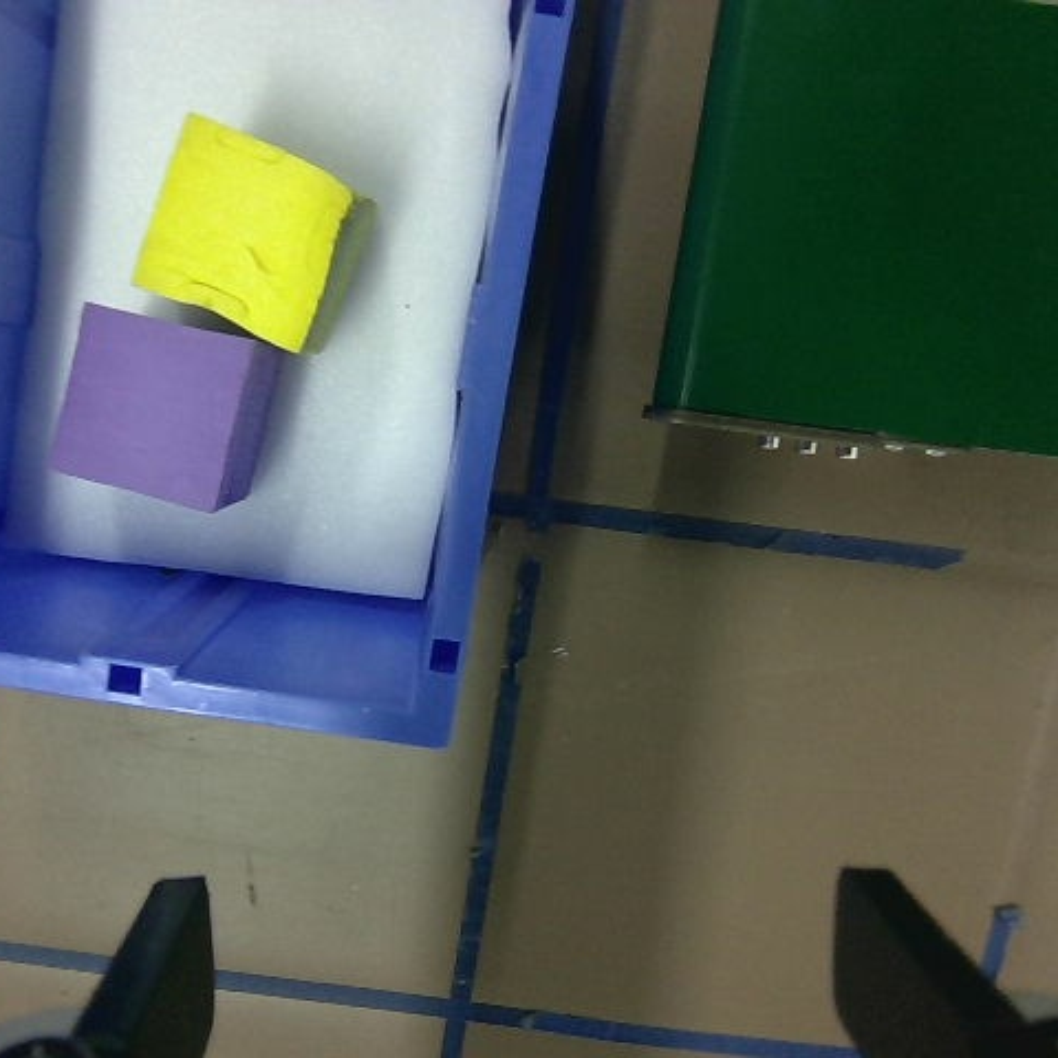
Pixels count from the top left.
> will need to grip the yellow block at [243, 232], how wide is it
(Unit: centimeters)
I'd put it at 6.1 cm.
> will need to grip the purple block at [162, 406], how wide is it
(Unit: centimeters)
I'd put it at 7.3 cm.
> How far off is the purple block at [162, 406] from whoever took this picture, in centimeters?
Depth: 34.9 cm.
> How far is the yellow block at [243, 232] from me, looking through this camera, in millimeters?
333 mm from the camera.
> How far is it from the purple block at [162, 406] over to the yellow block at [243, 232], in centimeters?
My estimate is 6.5 cm.
